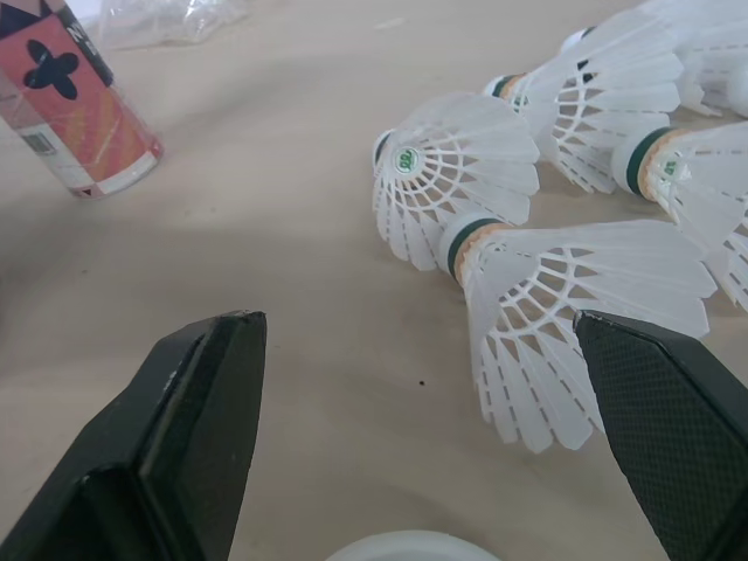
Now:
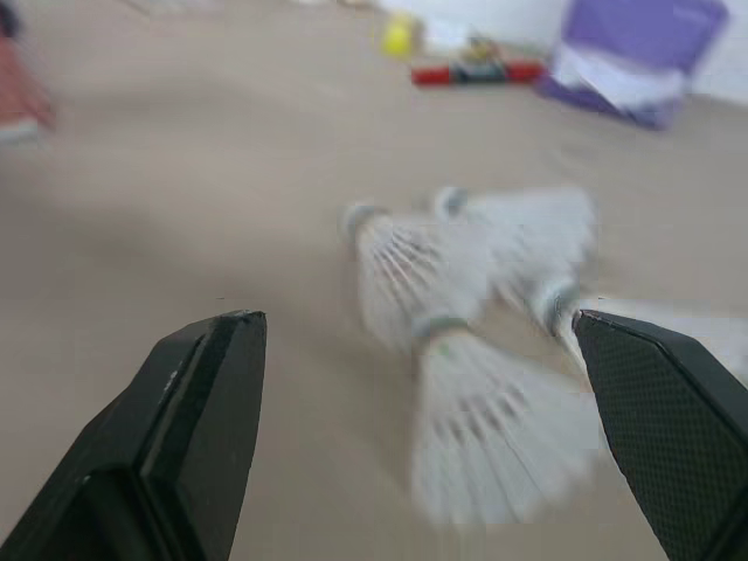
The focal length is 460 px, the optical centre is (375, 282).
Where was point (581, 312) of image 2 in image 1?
on the gripper
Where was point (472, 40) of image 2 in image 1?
out of view
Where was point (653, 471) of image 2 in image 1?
on the gripper
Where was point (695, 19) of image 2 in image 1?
out of view
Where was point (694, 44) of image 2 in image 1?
out of view
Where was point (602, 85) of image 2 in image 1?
out of view
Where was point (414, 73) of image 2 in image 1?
out of view
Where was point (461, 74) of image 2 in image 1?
out of view
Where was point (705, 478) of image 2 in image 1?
on the gripper
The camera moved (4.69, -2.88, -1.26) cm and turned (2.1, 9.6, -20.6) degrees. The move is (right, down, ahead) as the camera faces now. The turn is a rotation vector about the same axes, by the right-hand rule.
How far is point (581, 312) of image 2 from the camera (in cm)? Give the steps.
Match in image 1: it moves with the camera, so can't triangulate
Depth by eye ≈ 9.8 cm
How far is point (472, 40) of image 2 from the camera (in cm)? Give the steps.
Match in image 1: out of view, so can't triangulate
Depth by eye ≈ 53.5 cm
